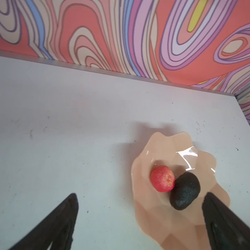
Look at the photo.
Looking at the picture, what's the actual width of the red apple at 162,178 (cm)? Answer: 5.8 cm
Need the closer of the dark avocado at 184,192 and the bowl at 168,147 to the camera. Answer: the dark avocado
